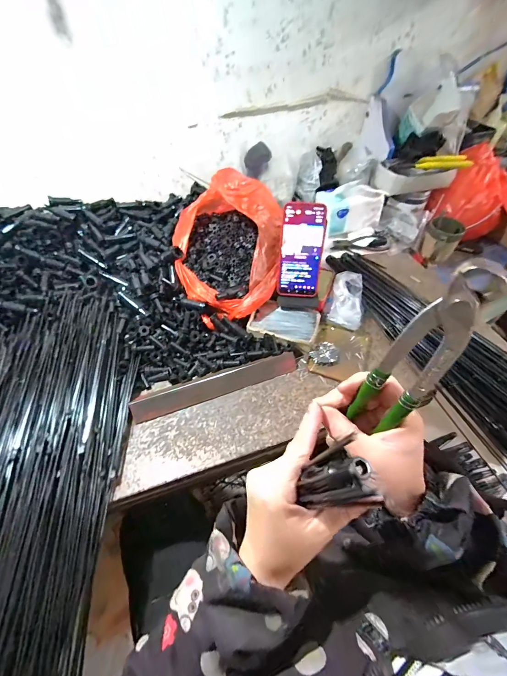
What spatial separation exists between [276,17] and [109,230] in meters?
0.559

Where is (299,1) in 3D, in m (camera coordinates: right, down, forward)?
(0.090, -0.661, 0.573)

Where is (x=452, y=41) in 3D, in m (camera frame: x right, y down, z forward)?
(0.484, -0.721, 0.709)

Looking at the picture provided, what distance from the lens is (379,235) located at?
777mm

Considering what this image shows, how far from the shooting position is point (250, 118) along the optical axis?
2.289ft

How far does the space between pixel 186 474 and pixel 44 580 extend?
0.192 meters

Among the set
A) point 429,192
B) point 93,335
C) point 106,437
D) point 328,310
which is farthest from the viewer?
point 429,192

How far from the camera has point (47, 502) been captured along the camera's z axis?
0.390m

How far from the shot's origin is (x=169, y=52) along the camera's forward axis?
0.574m

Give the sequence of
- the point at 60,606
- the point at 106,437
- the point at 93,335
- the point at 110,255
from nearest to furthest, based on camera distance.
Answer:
the point at 60,606 < the point at 106,437 < the point at 93,335 < the point at 110,255

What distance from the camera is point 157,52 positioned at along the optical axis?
1.864 feet

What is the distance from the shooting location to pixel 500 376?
0.478 metres

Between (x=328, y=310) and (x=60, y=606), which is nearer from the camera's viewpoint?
(x=60, y=606)

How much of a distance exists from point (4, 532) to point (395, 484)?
1.572 ft

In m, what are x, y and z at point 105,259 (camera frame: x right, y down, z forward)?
(-0.349, -0.186, 0.689)

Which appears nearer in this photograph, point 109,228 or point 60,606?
point 60,606

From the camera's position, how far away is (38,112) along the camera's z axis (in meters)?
0.576

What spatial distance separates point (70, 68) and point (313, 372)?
0.731m

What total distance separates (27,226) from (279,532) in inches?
30.37

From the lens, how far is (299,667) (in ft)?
0.699

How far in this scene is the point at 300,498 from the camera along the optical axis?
0.217m

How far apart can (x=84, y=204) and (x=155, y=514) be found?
707 mm
